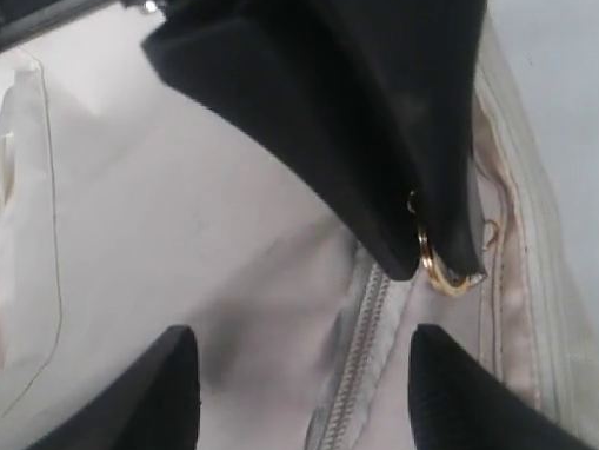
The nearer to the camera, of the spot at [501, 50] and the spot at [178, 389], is the spot at [178, 389].
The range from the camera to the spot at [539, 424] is 8.3 centimetres.
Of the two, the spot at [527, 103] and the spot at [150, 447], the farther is the spot at [527, 103].
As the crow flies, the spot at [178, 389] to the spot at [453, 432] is 4.6 centimetres.
